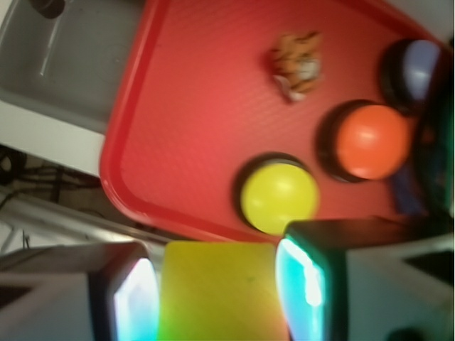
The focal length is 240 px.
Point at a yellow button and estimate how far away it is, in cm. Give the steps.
Pixel: (280, 193)
Edge pixels: (244, 216), (311, 177)
Size in the image = sqrt((311 - 244)^2 + (216 - 177)^2) = 78 px
Real size ≈ 7.3 cm
Depth = focal length * real size / size in the image = 240 * 7.3 / 78 = 22.5 cm
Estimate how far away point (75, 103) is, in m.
0.236
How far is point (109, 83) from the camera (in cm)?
23.8
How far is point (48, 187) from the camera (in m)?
0.243
